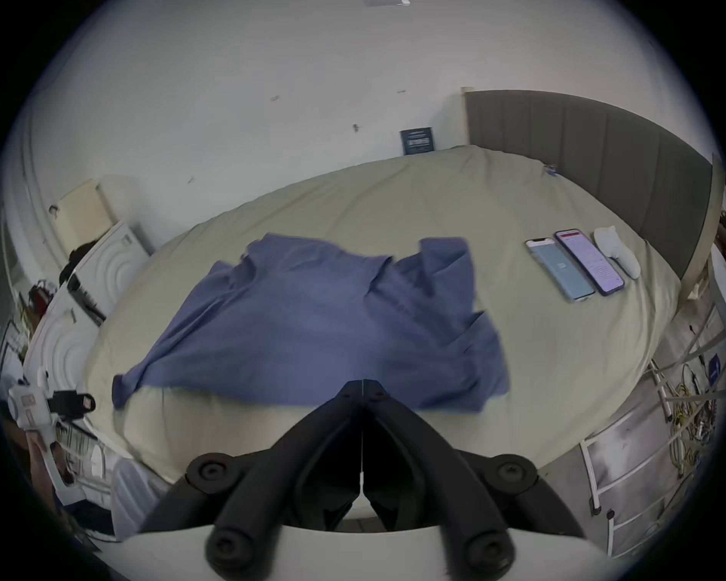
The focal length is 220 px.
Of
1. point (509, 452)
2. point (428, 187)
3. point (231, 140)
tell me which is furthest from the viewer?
point (231, 140)

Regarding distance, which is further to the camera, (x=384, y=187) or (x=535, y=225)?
(x=384, y=187)

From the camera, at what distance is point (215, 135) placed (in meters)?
0.805

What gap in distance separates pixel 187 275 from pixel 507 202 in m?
0.872

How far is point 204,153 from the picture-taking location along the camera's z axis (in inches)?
33.96

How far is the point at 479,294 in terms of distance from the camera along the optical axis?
0.261m

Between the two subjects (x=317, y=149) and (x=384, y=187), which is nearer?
(x=384, y=187)

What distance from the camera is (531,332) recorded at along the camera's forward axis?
0.205m

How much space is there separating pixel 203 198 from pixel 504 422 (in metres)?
1.611

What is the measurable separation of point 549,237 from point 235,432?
1.867 feet

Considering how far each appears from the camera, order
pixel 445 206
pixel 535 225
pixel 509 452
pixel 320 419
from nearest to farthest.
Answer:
pixel 320 419
pixel 509 452
pixel 535 225
pixel 445 206

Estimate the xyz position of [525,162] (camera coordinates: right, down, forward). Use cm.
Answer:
(56.8, -44.7, 53.1)

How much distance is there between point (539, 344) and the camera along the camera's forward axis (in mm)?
191

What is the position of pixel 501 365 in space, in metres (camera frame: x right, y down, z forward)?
(0.146, 0.079, 0.189)

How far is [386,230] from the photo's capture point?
0.412 metres

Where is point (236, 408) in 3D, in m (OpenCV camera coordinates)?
(-0.155, 0.145, 0.212)

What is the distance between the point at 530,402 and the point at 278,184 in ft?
4.320

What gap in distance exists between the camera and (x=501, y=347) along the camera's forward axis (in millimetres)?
203

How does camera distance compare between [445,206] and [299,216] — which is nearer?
[445,206]

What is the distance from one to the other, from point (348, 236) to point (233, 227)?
526 mm

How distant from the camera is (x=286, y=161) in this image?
38.71 inches

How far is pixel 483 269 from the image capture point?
11.37 inches

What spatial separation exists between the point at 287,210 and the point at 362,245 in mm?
382
